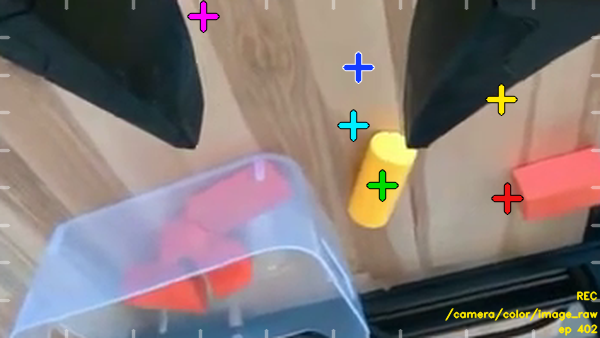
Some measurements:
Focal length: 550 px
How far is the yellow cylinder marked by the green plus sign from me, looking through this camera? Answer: ~34.6 centimeters
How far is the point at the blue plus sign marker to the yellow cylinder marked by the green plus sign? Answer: ~7.7 centimeters
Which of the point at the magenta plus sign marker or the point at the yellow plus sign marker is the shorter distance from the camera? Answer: The point at the magenta plus sign marker
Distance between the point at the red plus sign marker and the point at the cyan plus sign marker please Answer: ~14.7 centimeters
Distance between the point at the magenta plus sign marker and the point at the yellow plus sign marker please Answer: ~18.2 centimeters
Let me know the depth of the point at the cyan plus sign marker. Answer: ~34.2 centimeters
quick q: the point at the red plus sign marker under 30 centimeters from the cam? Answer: No
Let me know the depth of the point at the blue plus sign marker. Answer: ~31.1 centimeters
